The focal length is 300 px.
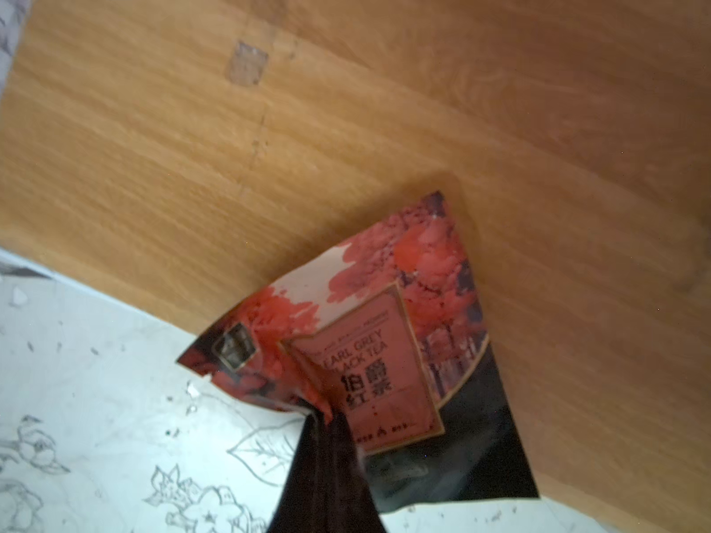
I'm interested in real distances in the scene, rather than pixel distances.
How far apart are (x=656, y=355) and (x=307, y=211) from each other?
12.3 cm

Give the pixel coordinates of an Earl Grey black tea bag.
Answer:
[394,350]

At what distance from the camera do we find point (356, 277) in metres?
0.091

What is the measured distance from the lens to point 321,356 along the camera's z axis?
0.304 feet

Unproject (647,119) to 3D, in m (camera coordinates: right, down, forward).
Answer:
(0.091, -0.043, 0.104)

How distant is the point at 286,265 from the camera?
0.100 m

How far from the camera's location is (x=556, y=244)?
0.105 metres

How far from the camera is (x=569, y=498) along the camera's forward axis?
0.379ft

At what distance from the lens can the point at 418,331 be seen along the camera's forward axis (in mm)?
94

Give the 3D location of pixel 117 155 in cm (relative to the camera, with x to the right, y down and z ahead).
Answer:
(-8.0, -3.5, 9.2)

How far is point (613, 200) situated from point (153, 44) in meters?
0.156

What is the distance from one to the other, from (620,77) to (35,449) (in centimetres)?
23.8

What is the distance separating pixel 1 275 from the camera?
9.8 cm

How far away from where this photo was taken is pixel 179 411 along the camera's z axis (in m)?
0.108

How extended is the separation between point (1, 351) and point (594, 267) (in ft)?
0.698
